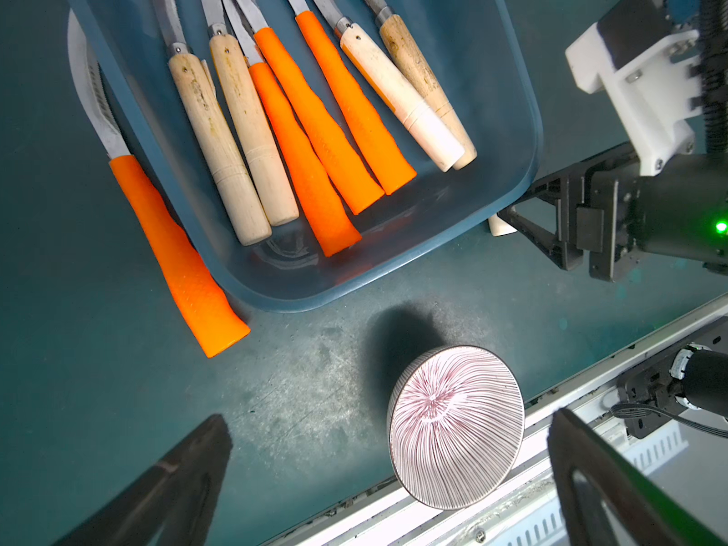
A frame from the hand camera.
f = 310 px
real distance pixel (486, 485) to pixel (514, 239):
20.3 centimetres
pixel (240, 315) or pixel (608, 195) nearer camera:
pixel (608, 195)
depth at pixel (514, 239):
29.6 centimetres
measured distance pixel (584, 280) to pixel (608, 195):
18.0 centimetres
